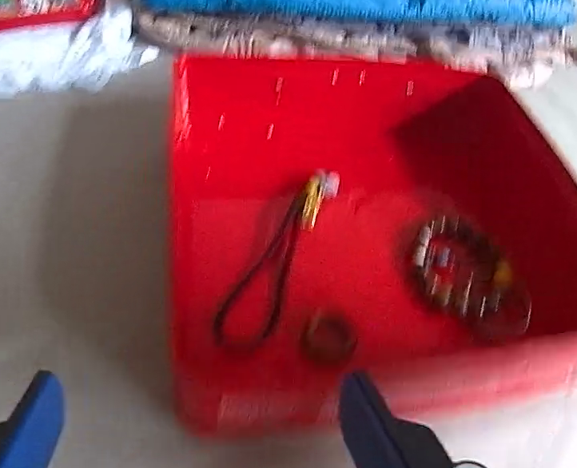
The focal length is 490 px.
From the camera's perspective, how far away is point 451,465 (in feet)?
0.260

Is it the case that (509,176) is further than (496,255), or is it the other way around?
(509,176)

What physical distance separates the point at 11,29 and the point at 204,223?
307mm

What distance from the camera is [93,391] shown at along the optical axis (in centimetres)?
22.0

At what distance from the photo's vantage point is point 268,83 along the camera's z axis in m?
0.335

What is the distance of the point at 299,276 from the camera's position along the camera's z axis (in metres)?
0.285

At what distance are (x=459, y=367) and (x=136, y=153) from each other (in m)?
0.257

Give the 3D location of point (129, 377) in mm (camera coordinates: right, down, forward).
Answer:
(-78, 72, 228)

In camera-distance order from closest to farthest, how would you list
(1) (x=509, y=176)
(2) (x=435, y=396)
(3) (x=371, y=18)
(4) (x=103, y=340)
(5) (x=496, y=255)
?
(2) (x=435, y=396) < (4) (x=103, y=340) < (5) (x=496, y=255) < (1) (x=509, y=176) < (3) (x=371, y=18)

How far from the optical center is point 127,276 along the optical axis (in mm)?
267

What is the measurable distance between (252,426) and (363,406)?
0.121 m

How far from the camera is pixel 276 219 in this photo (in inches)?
12.29

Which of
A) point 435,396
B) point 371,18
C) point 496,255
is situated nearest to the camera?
point 435,396

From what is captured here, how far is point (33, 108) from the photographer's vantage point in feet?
1.182

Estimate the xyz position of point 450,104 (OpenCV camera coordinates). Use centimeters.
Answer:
(13.3, -10.4, 37.2)

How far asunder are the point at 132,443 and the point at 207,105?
232 mm

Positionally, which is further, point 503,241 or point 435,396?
point 503,241

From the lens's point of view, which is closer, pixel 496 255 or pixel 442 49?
pixel 496 255

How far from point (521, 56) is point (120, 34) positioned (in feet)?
1.370

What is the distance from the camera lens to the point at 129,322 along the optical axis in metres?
0.249

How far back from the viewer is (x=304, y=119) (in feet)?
1.196

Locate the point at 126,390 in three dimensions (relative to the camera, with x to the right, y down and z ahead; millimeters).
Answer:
(-78, 77, 224)

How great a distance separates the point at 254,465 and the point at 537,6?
50.6cm
